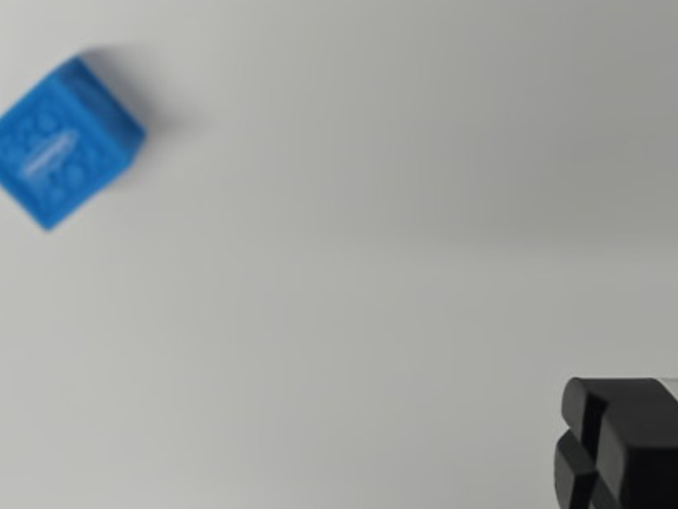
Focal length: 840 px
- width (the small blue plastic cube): 6.7 centimetres
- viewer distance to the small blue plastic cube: 37.3 centimetres
